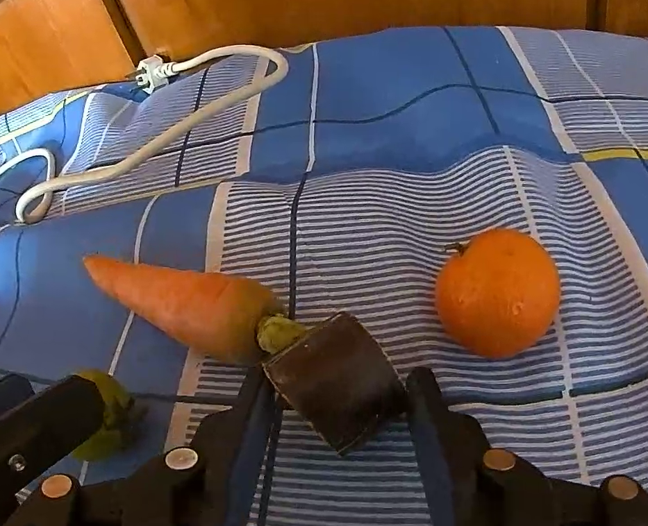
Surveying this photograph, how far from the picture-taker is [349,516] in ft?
0.350

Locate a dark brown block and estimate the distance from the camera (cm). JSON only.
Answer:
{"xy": [337, 387], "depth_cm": 10.4}

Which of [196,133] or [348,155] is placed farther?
[196,133]

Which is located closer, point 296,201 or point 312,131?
point 296,201

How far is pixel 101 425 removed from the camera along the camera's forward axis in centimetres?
11.6

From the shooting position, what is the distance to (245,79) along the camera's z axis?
0.868 feet

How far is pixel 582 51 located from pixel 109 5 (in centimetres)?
37.1

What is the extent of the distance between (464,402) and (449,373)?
0.43 inches

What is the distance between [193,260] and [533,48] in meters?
0.241

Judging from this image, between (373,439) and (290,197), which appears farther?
(290,197)

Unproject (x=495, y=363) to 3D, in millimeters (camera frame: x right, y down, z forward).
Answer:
(54, 32, 125)

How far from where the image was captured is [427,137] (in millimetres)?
195

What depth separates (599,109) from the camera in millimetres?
187

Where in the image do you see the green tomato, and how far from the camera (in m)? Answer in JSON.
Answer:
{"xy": [108, 415], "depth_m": 0.124}

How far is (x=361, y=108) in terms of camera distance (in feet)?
0.733

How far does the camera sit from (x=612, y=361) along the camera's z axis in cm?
11.2

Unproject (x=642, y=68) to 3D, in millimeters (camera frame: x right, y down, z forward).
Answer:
(211, -131, 205)

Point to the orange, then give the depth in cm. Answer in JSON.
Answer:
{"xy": [497, 293], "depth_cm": 10.9}

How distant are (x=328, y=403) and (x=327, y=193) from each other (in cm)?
10.4

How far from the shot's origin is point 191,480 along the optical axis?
0.071 metres
